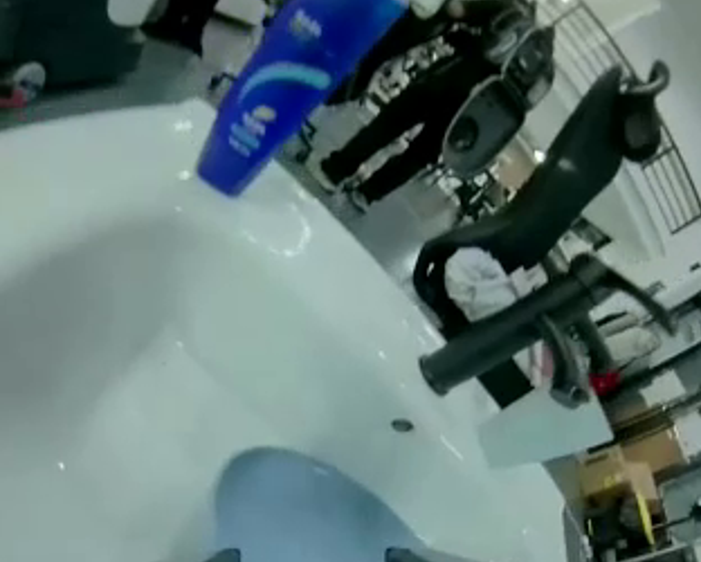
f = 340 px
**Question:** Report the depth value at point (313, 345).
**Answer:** 0.279 metres.

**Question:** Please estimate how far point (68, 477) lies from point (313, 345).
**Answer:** 0.212 metres.

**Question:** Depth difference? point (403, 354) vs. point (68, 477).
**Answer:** 0.164 metres.

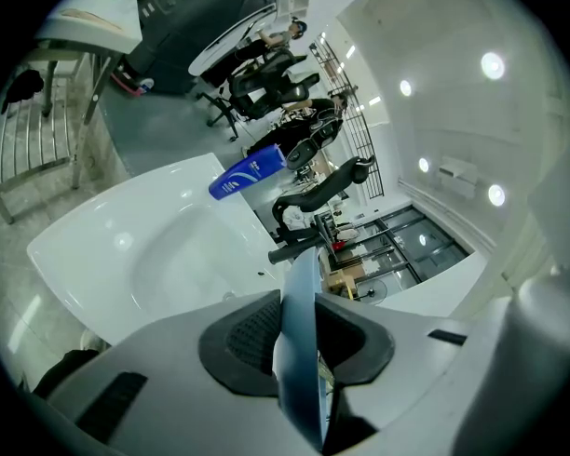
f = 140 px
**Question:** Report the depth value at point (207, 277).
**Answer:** 0.333 metres.

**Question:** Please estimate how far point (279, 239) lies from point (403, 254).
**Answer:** 4.566 metres.

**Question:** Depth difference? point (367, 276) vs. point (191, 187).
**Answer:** 3.486 metres.

